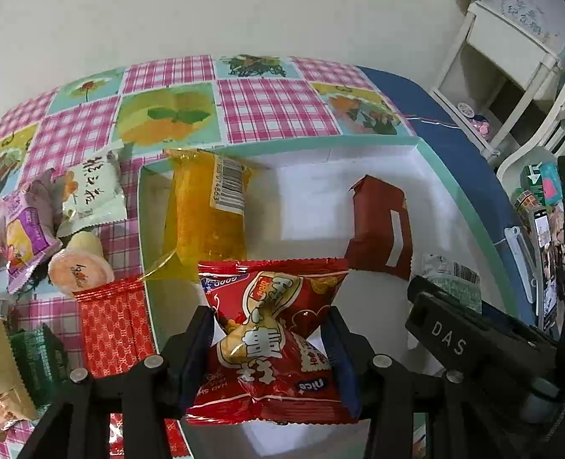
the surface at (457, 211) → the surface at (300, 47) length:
349 mm
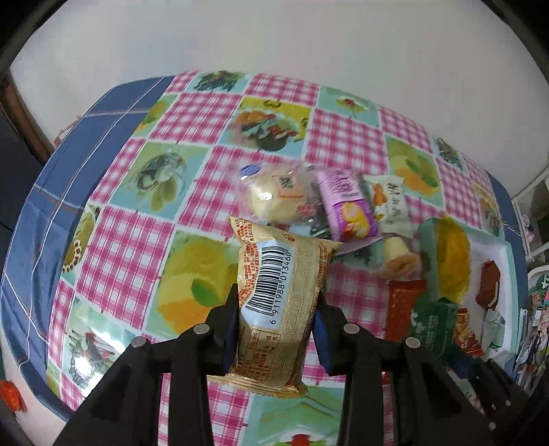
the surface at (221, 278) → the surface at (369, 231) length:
159 mm
